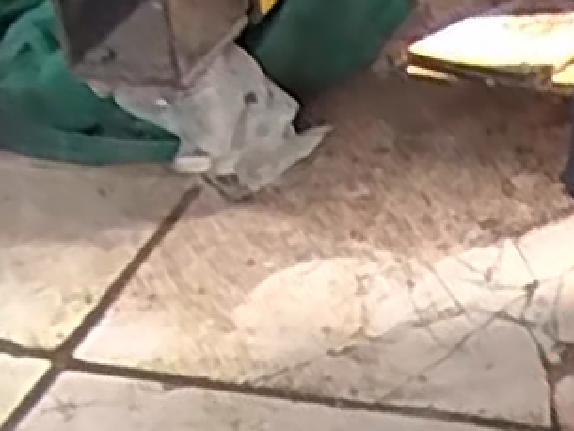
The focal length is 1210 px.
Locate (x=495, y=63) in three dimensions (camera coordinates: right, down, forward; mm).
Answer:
(145, -106, 835)

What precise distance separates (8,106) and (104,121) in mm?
56

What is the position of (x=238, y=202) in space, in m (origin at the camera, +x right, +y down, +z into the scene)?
(-0.027, -0.007, 0.704)

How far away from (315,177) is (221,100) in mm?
95

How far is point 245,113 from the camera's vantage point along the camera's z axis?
0.664 metres

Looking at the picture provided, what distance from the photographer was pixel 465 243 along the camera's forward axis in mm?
651

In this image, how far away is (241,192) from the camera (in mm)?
704

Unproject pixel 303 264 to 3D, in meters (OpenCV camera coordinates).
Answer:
(0.010, 0.026, 0.649)

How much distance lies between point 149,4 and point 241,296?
0.171m

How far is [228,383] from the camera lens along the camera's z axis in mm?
567

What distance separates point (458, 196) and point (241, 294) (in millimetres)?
145

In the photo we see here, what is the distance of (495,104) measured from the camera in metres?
0.792

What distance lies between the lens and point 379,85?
0.820 m

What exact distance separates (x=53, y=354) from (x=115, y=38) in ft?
0.552

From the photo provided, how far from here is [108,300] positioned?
636 mm

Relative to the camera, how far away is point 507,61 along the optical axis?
83.3 centimetres

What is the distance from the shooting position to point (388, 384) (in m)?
0.553
